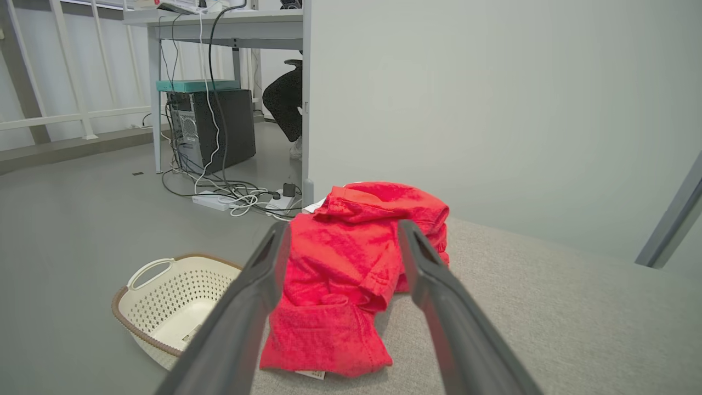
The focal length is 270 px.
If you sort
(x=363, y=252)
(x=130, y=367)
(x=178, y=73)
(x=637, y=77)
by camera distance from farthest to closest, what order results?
(x=178, y=73) > (x=130, y=367) > (x=637, y=77) > (x=363, y=252)

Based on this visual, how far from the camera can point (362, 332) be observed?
0.225m

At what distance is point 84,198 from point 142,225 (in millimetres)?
480

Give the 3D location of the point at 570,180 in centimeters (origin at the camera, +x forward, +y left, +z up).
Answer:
(64.6, -53.9, 7.2)

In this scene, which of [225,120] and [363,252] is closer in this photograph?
[363,252]

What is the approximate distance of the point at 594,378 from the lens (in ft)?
0.737

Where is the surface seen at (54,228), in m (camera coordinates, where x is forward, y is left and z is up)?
(1.026, 1.207, -0.076)

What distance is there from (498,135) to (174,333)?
0.991 m

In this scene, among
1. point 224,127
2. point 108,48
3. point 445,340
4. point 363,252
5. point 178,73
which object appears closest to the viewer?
point 445,340

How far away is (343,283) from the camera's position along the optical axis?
0.252 meters

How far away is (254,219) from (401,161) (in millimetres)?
742

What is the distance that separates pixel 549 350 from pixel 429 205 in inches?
7.08

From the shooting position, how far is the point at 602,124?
0.579 metres

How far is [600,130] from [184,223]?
4.675 ft

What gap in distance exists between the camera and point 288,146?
7.550 feet

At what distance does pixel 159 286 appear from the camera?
68.5 cm

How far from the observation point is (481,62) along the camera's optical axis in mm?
636

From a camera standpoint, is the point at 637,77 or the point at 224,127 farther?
the point at 224,127

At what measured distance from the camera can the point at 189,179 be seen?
154.7 cm

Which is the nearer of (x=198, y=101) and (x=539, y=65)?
(x=539, y=65)

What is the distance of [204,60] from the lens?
2.405 metres

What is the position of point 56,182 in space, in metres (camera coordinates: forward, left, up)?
(1.385, 1.613, 0.151)

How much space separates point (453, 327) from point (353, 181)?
0.854m
